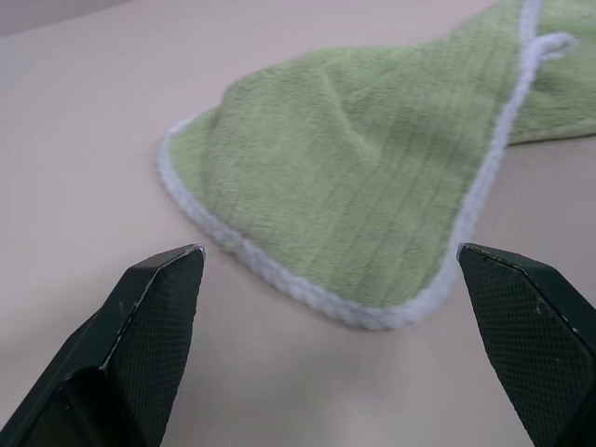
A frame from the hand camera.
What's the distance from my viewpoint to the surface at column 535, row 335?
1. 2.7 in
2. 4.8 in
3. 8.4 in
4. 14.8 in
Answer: 1
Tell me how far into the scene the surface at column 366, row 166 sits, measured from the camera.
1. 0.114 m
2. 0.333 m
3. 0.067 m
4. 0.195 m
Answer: 4
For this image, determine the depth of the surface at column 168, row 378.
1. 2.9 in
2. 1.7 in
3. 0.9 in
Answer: 1
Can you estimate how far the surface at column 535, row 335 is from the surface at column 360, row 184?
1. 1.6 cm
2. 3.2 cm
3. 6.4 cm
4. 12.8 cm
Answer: 4
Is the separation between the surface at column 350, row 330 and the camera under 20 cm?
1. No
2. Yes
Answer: 2
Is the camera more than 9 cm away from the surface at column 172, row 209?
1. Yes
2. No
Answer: 1
